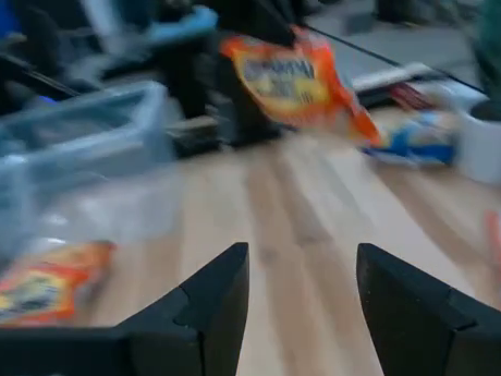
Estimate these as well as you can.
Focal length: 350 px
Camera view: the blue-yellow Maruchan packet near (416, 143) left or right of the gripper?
right
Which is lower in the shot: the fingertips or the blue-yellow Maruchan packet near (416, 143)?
the fingertips
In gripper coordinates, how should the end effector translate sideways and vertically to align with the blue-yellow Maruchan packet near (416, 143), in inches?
right by 7.0, down by 1.6
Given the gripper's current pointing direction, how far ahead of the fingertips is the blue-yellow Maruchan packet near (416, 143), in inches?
14.4
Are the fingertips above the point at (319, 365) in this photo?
yes
